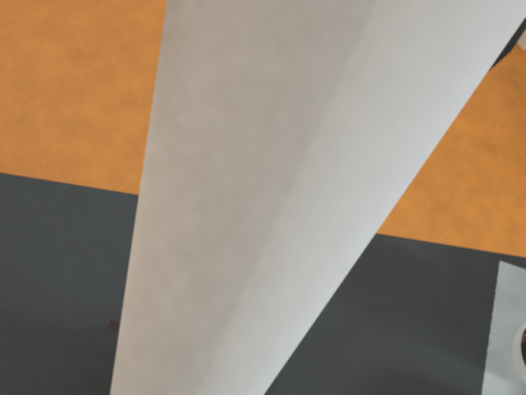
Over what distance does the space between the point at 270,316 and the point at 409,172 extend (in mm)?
78

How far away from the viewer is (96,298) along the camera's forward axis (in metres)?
0.59

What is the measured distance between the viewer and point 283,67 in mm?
144

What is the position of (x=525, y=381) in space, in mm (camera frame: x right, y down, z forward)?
(221, 155, 623)

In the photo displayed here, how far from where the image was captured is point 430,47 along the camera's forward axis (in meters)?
0.14

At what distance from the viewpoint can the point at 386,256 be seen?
0.65 meters

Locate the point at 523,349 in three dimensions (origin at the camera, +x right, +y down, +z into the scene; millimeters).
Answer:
(217, 126, 615)

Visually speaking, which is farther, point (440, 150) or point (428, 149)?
point (440, 150)

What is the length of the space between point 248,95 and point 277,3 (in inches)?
1.01

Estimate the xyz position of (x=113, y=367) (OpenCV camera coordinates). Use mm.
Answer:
(-87, 99, 430)

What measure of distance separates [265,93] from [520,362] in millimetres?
540

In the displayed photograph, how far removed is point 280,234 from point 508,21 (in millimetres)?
79

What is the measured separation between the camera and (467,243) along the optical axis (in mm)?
1763

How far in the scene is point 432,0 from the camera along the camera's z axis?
0.12 m

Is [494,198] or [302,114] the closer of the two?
[302,114]

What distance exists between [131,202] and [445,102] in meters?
0.50

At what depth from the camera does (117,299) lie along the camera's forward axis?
590 millimetres

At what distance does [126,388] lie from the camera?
13.71 inches

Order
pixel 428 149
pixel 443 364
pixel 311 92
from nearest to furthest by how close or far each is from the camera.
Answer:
1. pixel 311 92
2. pixel 428 149
3. pixel 443 364

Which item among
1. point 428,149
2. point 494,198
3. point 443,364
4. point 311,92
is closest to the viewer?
point 311,92

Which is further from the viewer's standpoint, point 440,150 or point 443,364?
point 440,150

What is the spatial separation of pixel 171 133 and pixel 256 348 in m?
0.10

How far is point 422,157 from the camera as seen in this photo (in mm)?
177
